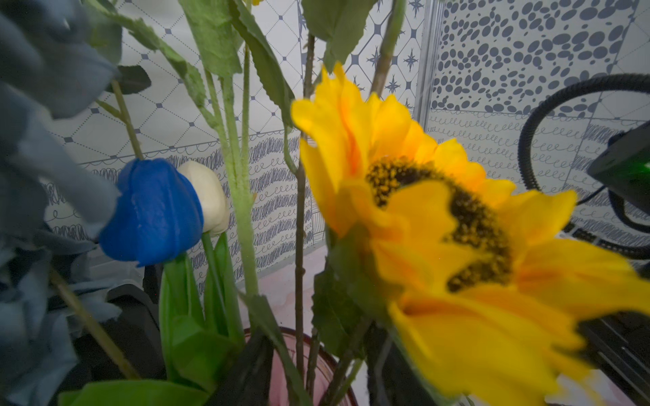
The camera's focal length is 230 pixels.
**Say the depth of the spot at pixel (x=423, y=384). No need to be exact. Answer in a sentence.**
I'd estimate 6 centimeters.

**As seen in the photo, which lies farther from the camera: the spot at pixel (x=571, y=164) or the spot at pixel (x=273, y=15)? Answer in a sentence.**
The spot at pixel (x=571, y=164) is farther.

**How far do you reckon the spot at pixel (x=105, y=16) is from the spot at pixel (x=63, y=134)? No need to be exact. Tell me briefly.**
Approximately 26 centimeters.

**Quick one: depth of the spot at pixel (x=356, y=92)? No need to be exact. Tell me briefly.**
Somewhere near 8 centimeters.

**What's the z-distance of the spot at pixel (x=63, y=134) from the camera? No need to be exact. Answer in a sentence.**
I'd estimate 27 centimeters.

